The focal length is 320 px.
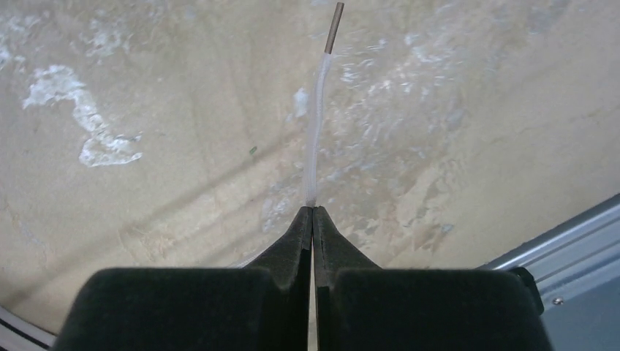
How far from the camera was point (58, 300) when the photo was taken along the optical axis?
0.223m

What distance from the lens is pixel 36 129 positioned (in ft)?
0.546

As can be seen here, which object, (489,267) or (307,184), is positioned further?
(489,267)

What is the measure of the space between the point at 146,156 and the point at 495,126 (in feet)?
0.713

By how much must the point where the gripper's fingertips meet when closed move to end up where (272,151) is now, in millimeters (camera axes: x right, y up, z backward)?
(-25, 33, -42)

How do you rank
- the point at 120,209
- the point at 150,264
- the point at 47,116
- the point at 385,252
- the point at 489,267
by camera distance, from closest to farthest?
the point at 47,116 < the point at 120,209 < the point at 150,264 < the point at 385,252 < the point at 489,267

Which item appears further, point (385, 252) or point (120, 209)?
point (385, 252)

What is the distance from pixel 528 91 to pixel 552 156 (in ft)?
0.196

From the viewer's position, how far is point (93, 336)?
3.0 centimetres

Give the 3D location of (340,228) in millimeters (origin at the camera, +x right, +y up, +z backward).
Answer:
(18, -34, -228)

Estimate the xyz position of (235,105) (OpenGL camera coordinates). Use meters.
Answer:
(-0.044, 0.042, -0.176)

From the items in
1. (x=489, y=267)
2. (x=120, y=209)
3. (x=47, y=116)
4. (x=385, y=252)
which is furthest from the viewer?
(x=489, y=267)

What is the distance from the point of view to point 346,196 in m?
0.216

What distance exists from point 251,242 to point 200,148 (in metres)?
0.076

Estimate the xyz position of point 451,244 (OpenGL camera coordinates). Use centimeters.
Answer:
(10.9, -5.1, -25.3)

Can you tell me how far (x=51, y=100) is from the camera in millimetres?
161

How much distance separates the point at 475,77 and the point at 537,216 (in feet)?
0.452

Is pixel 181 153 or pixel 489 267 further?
pixel 489 267

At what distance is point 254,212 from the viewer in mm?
211

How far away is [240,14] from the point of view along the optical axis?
0.155 m

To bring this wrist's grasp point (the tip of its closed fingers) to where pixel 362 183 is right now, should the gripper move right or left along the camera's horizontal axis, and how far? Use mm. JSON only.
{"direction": "right", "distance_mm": 33}

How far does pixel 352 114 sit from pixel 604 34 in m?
0.157

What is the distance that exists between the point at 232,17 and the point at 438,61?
0.114 metres

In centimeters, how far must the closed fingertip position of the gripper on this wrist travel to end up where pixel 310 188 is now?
5.6

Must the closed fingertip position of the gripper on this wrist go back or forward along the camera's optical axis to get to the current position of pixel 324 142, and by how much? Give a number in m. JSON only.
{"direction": "forward", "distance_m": 0.045}

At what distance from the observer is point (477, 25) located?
173mm

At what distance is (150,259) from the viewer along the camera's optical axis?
0.218 metres
